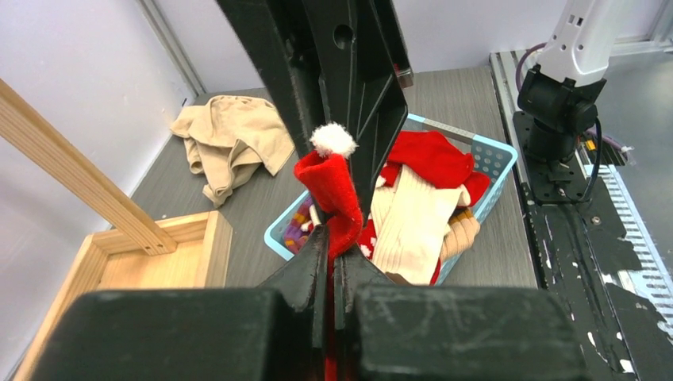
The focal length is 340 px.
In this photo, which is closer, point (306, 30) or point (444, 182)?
point (306, 30)

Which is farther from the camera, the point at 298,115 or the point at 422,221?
the point at 422,221

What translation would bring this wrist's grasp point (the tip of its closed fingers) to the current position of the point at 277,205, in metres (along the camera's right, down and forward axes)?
(-0.098, 0.005, 0.434)

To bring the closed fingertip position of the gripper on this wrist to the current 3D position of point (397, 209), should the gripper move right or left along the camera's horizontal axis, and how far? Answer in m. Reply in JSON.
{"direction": "right", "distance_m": 0.073}

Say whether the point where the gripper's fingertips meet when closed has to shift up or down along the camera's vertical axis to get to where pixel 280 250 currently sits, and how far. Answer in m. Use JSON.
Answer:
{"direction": "down", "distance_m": 0.053}

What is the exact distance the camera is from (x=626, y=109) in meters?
0.558

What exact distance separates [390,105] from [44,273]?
65.1 centimetres

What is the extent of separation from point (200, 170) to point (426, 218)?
0.476 metres

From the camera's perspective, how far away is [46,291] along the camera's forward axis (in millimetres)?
554

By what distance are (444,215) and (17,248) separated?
0.623 m

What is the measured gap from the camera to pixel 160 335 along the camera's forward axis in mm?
32

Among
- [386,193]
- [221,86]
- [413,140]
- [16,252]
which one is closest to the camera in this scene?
[386,193]

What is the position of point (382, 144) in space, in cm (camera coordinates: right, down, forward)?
(2.4, -2.5, 17.7)

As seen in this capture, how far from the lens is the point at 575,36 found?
0.375m

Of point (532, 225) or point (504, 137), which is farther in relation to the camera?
point (504, 137)

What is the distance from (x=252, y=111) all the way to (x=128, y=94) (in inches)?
10.75

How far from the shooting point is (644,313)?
365mm

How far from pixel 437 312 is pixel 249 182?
62.6 cm

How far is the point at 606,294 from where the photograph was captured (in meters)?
0.386

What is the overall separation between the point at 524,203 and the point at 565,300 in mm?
148

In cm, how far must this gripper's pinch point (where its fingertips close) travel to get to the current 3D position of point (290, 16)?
9.8

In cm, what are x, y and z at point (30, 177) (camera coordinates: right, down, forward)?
(-48.4, -2.4, 53.6)

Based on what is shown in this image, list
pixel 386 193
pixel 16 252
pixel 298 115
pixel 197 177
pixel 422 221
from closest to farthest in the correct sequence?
pixel 298 115, pixel 422 221, pixel 386 193, pixel 16 252, pixel 197 177

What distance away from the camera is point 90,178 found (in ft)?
1.384

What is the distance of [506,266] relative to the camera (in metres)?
0.435

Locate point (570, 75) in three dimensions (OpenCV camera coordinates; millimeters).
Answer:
(274, -138, 397)

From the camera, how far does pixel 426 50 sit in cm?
73.8
